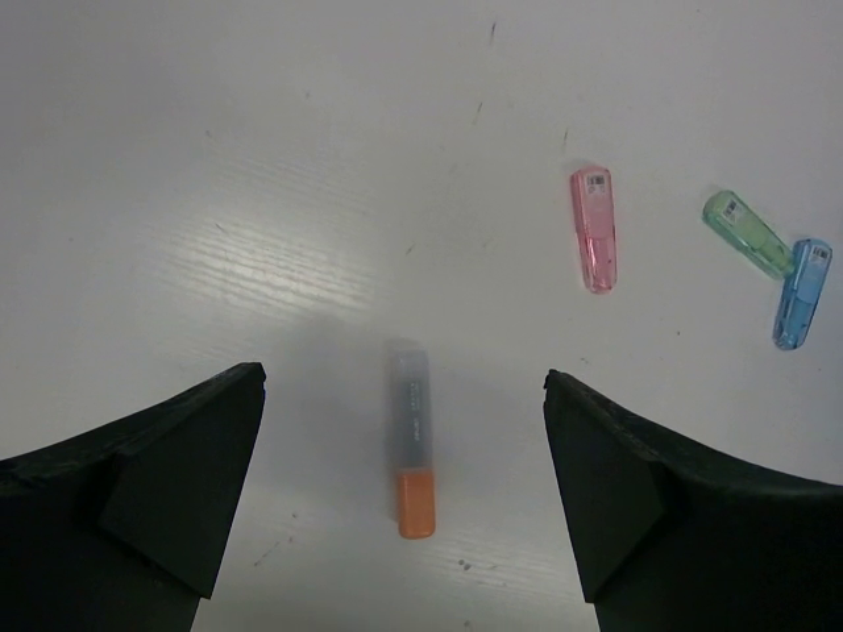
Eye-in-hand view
Prompt: Say which of the orange marker at pixel 408,361 and the pink pen at pixel 593,181 is closer to the gripper's fingertips. Reply in plain English.
Response: the orange marker

Prompt: fingertips—the blue highlighter at pixel 812,253 distance? No need to be exact. Reply in plain English.
Response: It's 38 centimetres.

